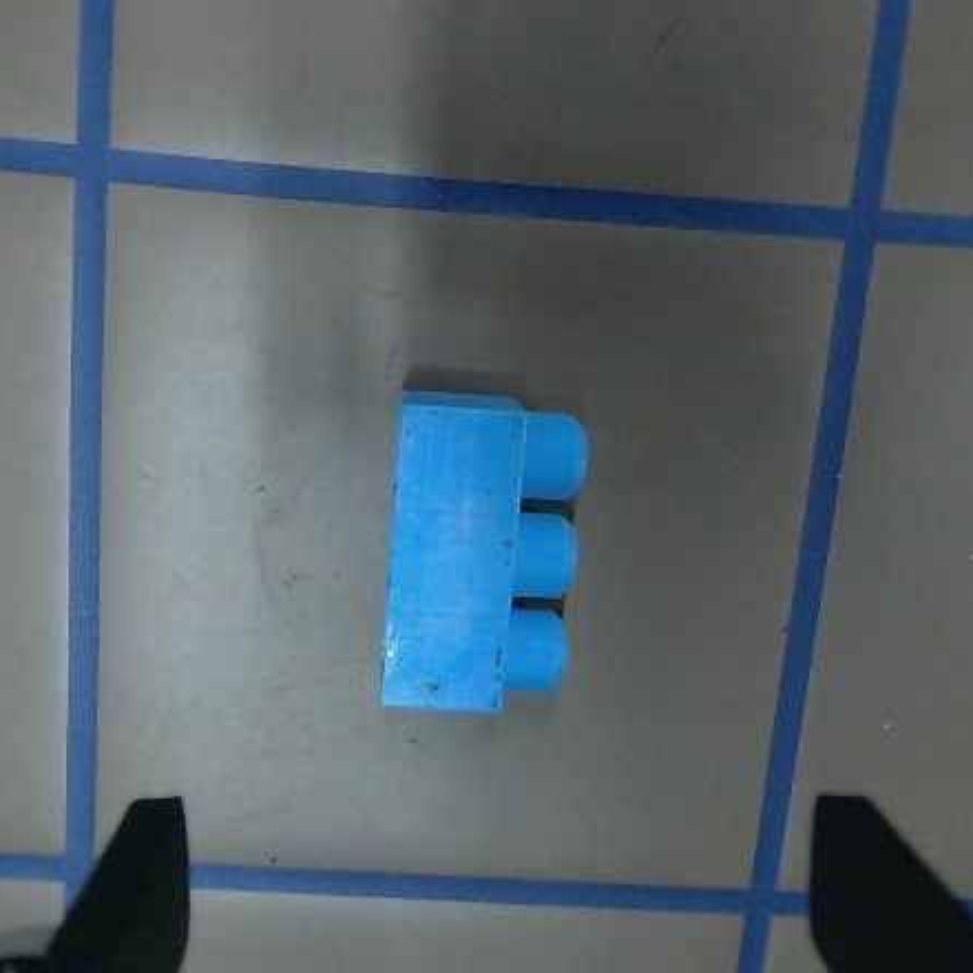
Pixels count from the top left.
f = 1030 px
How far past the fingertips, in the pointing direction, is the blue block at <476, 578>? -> The axial distance from the jaws to the blue block at <476, 578> is 15.1 centimeters.
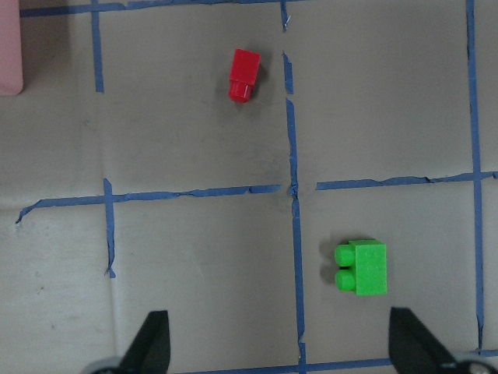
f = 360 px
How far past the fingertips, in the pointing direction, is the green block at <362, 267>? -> The axial distance from the jaws to the green block at <362, 267> is 27.3 centimeters.
